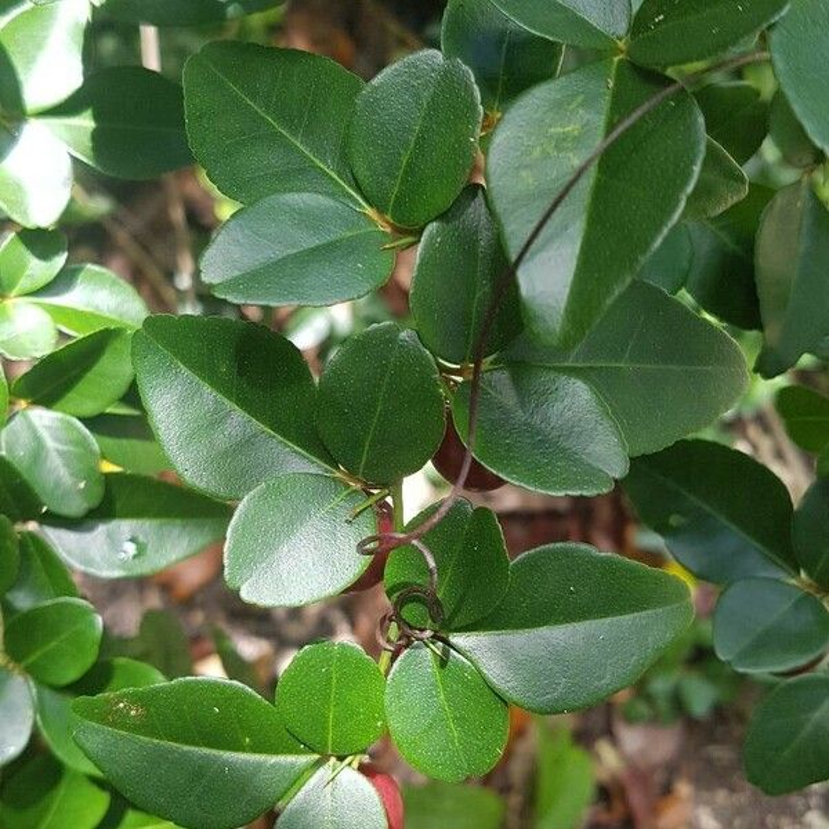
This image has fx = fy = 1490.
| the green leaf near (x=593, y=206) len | 4 cm |
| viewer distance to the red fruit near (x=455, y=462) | 23 cm |
